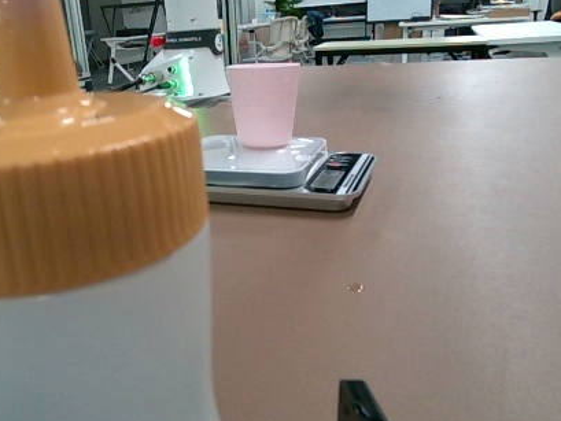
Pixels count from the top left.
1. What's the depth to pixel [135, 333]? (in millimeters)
~79mm
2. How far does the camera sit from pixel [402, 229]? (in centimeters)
~44.1cm
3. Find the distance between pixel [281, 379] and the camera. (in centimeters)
~26.9cm
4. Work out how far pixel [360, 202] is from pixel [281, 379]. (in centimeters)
~26.1cm
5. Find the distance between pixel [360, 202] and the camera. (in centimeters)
~50.3cm
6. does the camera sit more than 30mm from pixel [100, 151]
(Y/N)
Y
